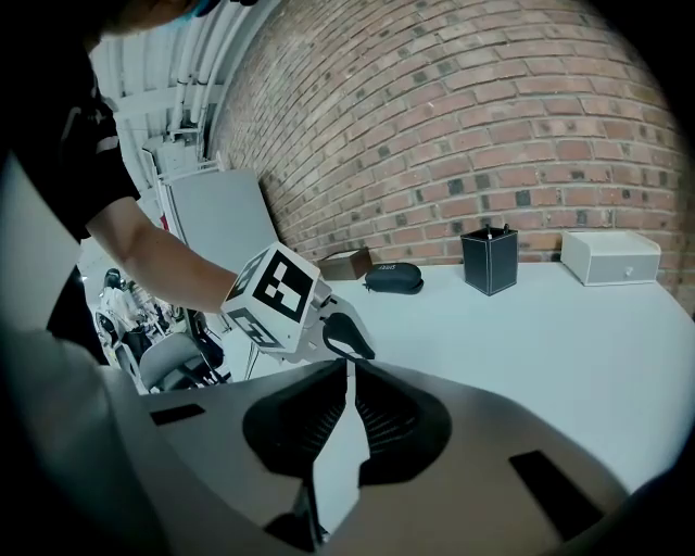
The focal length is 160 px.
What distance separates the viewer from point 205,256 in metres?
0.65

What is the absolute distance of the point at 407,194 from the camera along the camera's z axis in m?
0.48

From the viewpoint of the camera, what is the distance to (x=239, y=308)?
114 millimetres

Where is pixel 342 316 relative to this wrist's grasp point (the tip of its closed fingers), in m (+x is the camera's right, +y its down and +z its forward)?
(-0.005, -0.003, 0.113)

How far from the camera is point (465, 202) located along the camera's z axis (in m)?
0.39

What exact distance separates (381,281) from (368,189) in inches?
13.97

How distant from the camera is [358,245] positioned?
2.292 feet

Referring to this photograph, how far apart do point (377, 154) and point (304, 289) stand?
0.55 metres

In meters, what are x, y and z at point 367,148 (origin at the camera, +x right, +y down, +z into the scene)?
(0.054, -0.452, 0.473)

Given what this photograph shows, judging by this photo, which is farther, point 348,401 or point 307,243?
point 307,243

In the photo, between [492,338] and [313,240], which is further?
[313,240]

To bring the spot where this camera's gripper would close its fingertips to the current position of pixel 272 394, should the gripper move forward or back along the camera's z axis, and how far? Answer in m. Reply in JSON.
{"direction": "back", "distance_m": 0.051}

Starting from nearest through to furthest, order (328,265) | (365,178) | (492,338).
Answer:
(492,338) → (365,178) → (328,265)

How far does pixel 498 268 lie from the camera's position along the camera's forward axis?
10.13 inches

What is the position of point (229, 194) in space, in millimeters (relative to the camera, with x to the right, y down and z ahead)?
(-674, -470, 723)

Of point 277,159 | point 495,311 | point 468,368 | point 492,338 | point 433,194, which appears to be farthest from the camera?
point 277,159

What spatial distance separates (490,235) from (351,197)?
0.49 meters

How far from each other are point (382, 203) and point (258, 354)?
603 millimetres

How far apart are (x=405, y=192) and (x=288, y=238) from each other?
79.8 cm

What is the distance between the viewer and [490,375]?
0.495 feet

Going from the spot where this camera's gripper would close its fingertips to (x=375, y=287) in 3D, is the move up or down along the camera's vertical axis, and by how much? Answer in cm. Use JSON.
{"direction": "up", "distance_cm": 3.2}

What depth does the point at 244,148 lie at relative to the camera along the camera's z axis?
2.889 ft

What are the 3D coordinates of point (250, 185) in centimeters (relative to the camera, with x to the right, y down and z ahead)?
(-60.5, -56.6, 80.8)

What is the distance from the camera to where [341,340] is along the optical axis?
0.753ft

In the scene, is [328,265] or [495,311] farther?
[328,265]

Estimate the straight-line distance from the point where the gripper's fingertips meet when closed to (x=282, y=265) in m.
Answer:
0.09

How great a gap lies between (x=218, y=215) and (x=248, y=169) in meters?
0.35
